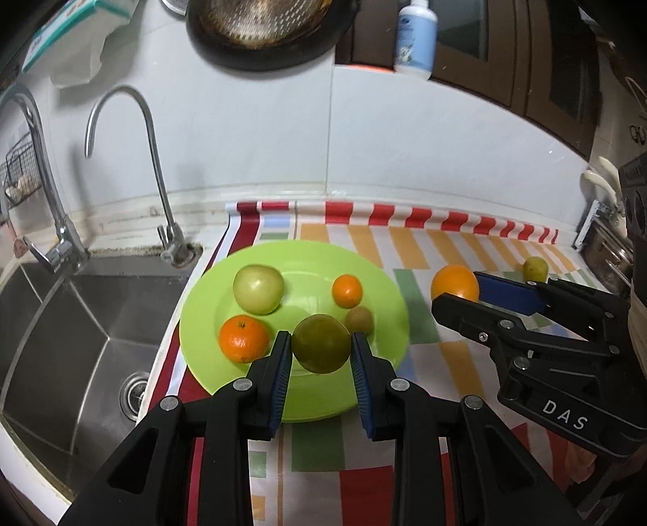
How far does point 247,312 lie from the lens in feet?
0.742

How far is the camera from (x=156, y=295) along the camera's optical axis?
0.298 metres

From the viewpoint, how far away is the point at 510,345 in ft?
0.262

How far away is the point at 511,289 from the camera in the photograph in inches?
4.77

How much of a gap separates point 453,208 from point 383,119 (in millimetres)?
197

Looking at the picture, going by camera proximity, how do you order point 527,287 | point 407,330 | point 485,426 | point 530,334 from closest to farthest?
point 485,426 < point 530,334 < point 527,287 < point 407,330

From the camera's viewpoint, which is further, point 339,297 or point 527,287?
point 339,297

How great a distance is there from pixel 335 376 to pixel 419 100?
1.220ft

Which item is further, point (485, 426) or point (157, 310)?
point (157, 310)

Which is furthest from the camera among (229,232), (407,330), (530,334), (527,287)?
(229,232)

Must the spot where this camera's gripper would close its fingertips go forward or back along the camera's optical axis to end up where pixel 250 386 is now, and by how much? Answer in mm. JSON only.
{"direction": "back", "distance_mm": 56}

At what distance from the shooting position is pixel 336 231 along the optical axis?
37.4 centimetres

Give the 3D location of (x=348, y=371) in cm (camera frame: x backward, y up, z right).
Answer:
(-19.0, -7.8, 2.3)

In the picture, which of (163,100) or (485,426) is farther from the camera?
(163,100)

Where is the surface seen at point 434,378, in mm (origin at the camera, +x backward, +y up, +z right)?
(-196, -94, 104)

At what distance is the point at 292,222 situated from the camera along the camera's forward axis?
0.388m

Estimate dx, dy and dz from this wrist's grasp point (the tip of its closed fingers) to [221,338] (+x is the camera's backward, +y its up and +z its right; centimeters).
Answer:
(-5.3, -1.6, -7.9)

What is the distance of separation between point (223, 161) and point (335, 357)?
0.349 metres

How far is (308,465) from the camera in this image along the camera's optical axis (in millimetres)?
139

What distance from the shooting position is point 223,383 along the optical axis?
0.170 m

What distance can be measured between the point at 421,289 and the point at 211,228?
0.330 meters

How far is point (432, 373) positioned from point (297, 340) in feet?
0.518

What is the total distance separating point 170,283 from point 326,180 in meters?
0.279

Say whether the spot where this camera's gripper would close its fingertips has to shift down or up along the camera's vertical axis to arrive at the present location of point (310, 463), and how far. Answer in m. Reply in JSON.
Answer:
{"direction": "down", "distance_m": 0.099}

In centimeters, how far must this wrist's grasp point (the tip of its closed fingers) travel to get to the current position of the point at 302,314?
11.4

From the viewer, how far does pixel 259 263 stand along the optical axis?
289mm

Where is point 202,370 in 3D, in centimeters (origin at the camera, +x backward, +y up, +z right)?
(-17.4, -7.7, -9.5)
